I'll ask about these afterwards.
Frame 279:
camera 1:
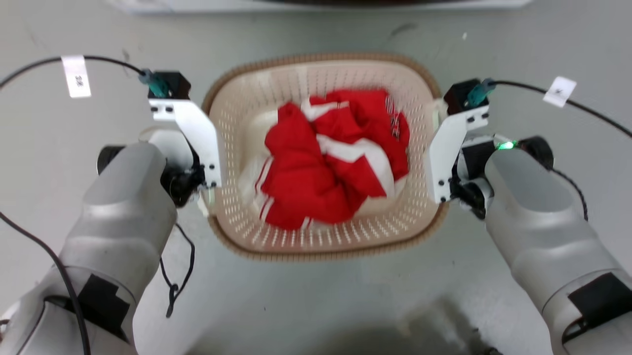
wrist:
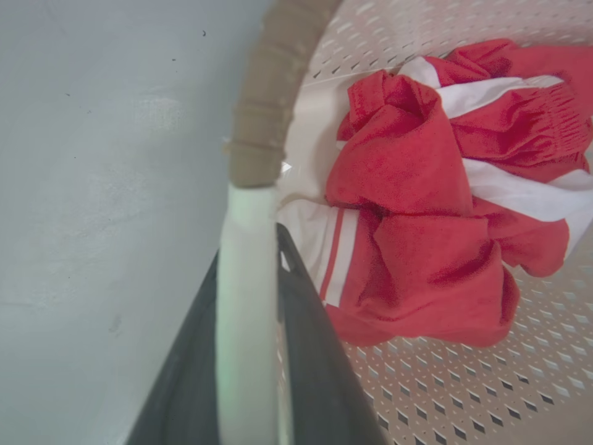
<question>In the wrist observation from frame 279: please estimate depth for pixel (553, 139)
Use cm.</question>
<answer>18 cm</answer>
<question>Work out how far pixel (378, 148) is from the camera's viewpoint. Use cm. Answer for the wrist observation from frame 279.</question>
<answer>18 cm</answer>
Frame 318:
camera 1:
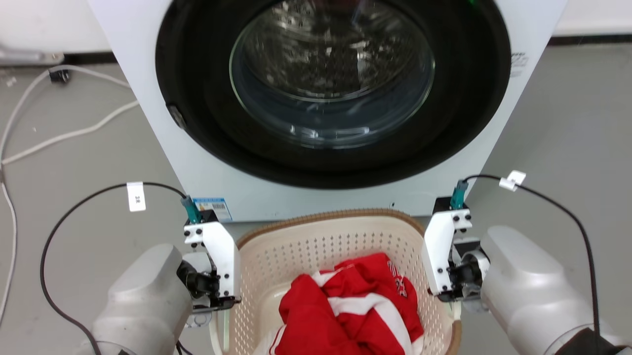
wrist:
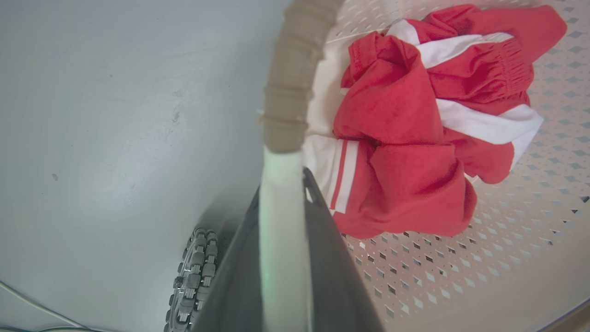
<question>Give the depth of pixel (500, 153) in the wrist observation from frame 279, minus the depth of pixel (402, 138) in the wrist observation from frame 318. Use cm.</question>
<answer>3 cm</answer>
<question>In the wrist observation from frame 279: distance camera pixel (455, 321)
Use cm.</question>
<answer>18 cm</answer>
